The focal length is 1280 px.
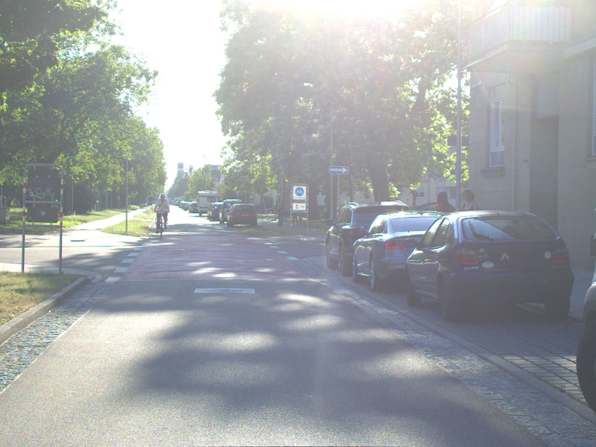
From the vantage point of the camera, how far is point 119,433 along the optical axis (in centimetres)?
821

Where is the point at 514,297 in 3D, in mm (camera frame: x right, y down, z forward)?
(2691, 917, 15828)

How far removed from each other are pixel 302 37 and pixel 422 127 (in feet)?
23.3

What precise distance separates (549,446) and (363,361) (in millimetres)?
4201

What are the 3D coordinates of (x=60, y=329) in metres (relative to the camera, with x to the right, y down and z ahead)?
(-2.76, 1.22, 14.79)

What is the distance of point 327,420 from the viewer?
878 centimetres

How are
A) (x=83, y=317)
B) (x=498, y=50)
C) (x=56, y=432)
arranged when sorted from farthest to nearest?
(x=498, y=50)
(x=83, y=317)
(x=56, y=432)

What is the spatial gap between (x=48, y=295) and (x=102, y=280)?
20.0ft

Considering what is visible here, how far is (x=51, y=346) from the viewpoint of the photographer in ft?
42.9

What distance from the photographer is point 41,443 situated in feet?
26.4

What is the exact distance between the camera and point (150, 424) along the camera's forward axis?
28.1ft

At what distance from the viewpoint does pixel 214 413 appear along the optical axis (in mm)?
8978

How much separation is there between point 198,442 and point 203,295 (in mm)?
12035

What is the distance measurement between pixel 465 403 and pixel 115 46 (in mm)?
54671

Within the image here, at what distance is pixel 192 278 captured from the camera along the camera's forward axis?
24.8m

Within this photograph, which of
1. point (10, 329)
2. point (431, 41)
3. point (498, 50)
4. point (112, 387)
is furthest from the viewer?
point (431, 41)

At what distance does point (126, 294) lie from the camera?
65.7 feet

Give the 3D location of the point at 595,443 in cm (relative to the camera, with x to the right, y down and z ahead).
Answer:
(194, 143, 837)

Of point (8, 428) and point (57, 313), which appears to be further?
point (57, 313)

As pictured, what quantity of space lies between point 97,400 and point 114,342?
12.6ft

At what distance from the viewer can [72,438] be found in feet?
26.5

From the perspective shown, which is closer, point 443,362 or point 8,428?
point 8,428

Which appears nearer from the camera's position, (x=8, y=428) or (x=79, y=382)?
(x=8, y=428)
